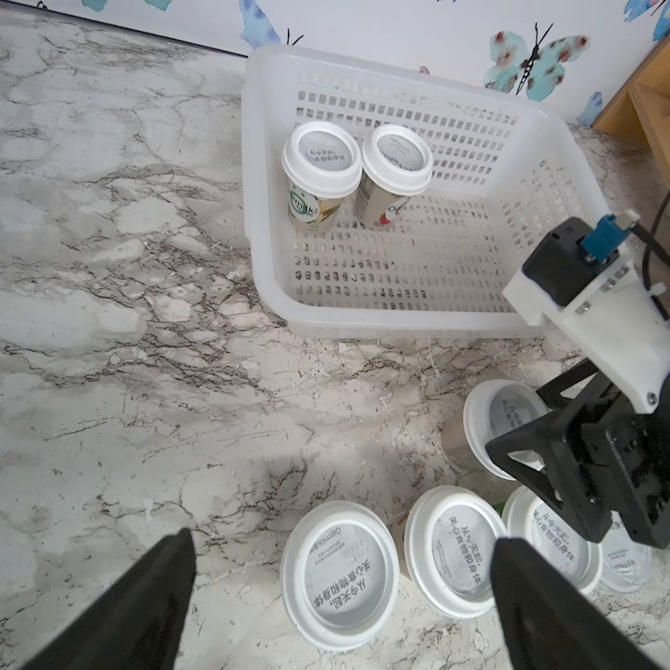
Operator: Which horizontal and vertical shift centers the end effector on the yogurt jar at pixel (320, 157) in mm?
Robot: 19 to the left / 74 up
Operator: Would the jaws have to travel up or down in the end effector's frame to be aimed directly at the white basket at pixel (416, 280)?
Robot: down
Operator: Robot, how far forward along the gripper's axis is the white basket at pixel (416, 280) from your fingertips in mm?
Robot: 329
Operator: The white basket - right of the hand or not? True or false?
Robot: True.
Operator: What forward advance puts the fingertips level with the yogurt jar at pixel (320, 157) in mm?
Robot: 310
